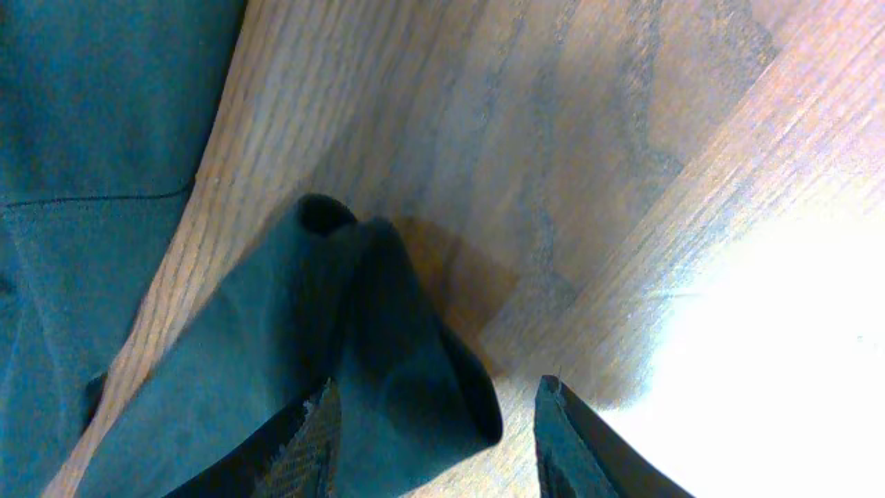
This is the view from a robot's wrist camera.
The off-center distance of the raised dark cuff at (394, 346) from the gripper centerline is 1 cm to the left.
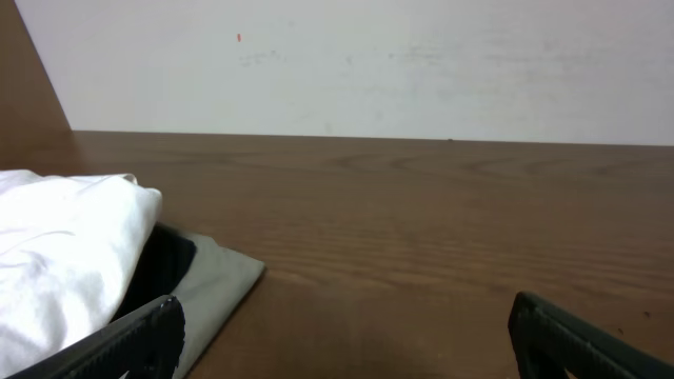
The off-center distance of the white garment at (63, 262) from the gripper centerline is 17 cm to the left.
